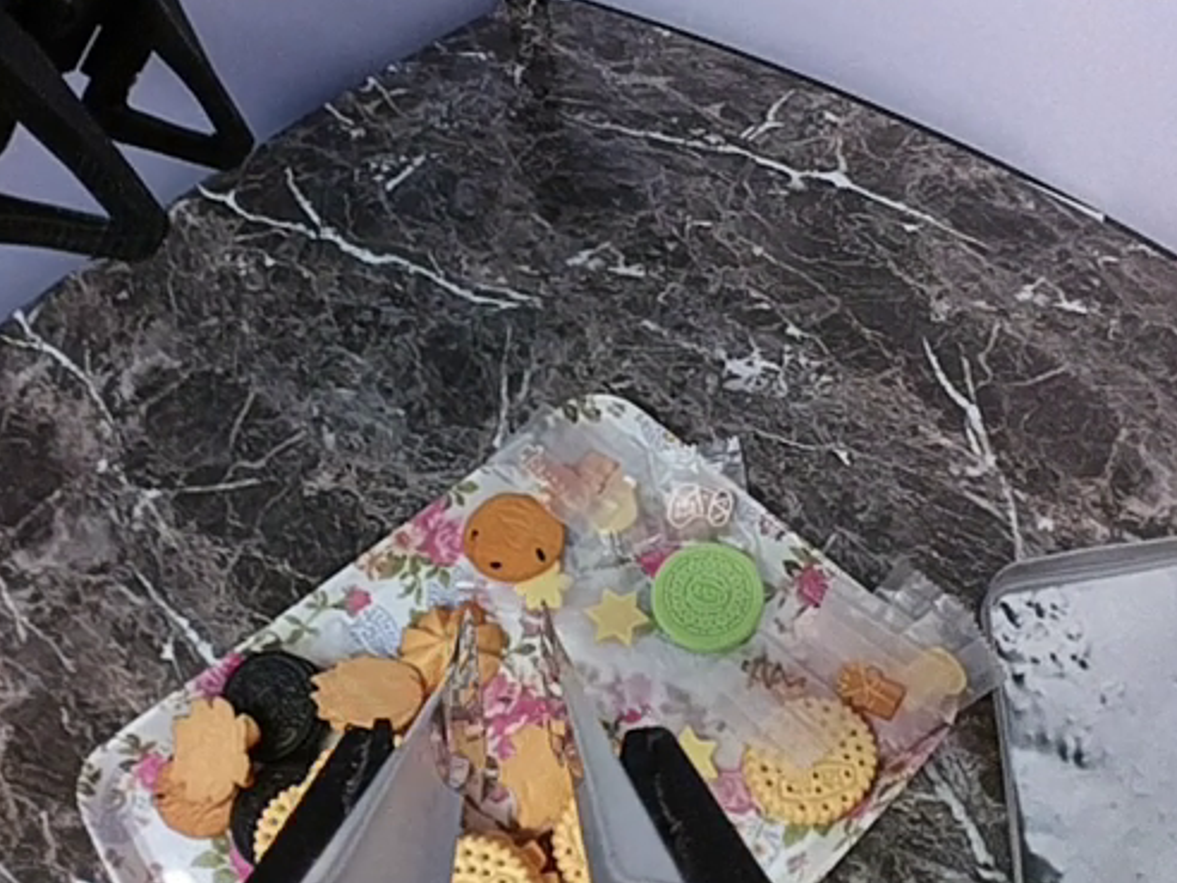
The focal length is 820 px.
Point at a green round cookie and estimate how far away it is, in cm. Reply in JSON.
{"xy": [709, 592], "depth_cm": 30.0}
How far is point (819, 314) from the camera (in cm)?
39.7
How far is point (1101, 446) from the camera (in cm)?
31.5
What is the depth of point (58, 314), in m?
0.50
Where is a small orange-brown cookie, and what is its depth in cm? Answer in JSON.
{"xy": [513, 539], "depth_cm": 33.0}
